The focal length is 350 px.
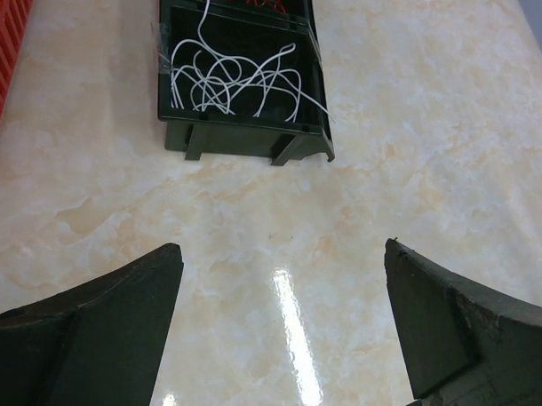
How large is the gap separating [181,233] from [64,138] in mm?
135

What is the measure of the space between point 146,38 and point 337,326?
36.1 centimetres

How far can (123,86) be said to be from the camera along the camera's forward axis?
0.348 m

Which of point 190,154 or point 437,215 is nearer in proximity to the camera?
point 190,154

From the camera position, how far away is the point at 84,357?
0.257 feet

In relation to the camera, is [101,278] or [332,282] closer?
[101,278]

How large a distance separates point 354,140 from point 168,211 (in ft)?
0.772

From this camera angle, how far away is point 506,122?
535 millimetres

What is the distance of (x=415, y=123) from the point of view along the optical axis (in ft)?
1.531

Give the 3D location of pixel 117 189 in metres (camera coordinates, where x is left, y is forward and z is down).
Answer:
(0.139, 0.317, -0.012)

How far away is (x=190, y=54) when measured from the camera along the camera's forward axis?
0.341m

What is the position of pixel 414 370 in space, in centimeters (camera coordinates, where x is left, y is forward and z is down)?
(-4.7, 11.2, 5.5)

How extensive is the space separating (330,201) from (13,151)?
0.303m

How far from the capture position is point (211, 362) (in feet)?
0.985

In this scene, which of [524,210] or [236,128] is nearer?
[236,128]

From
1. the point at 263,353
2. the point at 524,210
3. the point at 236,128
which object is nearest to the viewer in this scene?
the point at 236,128

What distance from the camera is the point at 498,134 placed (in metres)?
0.520

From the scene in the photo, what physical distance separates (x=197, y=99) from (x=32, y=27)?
167 mm

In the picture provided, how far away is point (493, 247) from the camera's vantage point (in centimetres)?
44.7

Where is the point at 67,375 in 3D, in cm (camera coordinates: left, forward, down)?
(4.2, 7.2, 3.6)

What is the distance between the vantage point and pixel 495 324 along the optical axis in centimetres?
6.9

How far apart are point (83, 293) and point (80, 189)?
0.815 ft

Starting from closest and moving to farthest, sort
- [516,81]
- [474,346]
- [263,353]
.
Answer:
1. [474,346]
2. [263,353]
3. [516,81]
